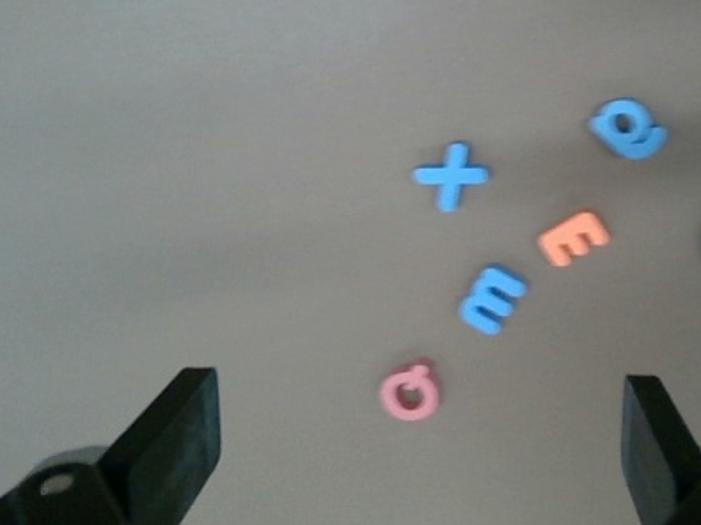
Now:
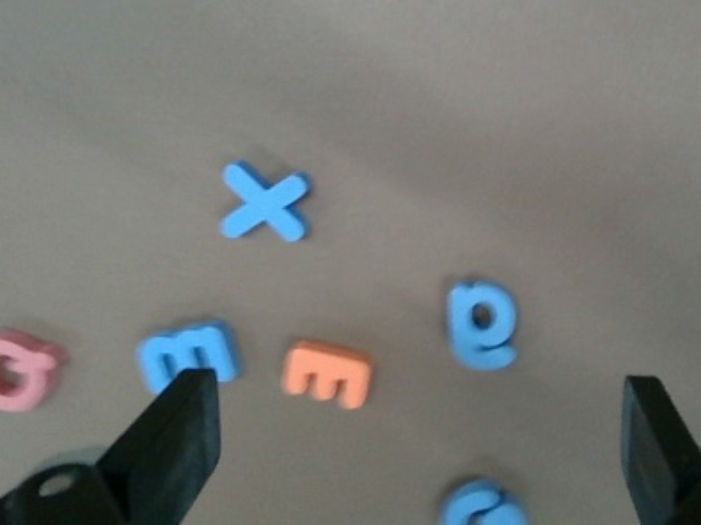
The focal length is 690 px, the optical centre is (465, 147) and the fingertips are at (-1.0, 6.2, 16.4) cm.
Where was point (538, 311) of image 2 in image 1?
[653, 93]
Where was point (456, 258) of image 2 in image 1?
[578, 106]
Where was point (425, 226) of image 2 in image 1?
[546, 106]
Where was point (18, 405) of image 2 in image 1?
[429, 408]
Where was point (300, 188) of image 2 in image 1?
[463, 149]
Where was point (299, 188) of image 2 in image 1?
[462, 150]
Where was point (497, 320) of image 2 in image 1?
[634, 118]
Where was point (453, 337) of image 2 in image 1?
[619, 151]
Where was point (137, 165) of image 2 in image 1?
[369, 218]
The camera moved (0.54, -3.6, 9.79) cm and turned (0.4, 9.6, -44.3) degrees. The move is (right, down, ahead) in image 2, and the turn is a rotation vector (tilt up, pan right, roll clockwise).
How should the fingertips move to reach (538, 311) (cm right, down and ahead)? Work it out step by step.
Same point in image 1: (653, 93)
Lens distortion: small
Without the rotation = (653, 93) rotated by (-0.4, -9.6, 44.3) degrees = (527, 199)
Shift in y = 199 - 311 = -112 px
Pixels from centre = 199 - 147 = 52 px
Depth = (focal length * move down - pixels from centre * move ahead) / shift = (690 * (-3.6) - 52 * 9.79) / (-112) = (-2484 - 509.08) / (-112) = -2993.08 / (-112) = 26.7 cm
Right of the camera = (x - centre x) * depth / focal length = (538 - 465) * 26.7 / 690 = 2.8 cm
Down from the camera = (y - centre y) * depth / focal length = (311 - 147) * 26.7 / 690 = 6.3 cm
From the fingertips = (right, down, depth) - fingertips = (2.8, 6.3, 26.7) - (-1.0, 6.2, 16.4) = (3.8, 0.1, 10.3) cm
Between the fingers? no
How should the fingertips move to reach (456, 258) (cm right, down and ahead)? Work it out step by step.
Same point in image 1: (578, 106)
Lens distortion: small
Without the rotation = (578, 106) rotated by (-0.4, -9.6, 44.3) degrees = (467, 158)
Shift in y = 158 - 258 = -100 px
Pixels from centre = 158 - 147 = 11 px
Depth = (focal length * move down - pixels from centre * move ahead) / shift = (690 * (-3.6) - 11 * 9.79) / (-100) = (-2484 - 107.69) / (-100) = -2591.69 / (-100) = 25.9 cm
Right of the camera = (x - centre x) * depth / focal length = (456 - 465) * 25.9 / 690 = -0.3 cm
Down from the camera = (y - centre y) * depth / focal length = (258 - 147) * 25.9 / 690 = 4.2 cm
From the fingertips = (right, down, depth) - fingertips = (-0.3, 4.2, 25.9) - (-1.0, 6.2, 16.4) = (0.7, -2.0, 9.5) cm
Between the fingers? no
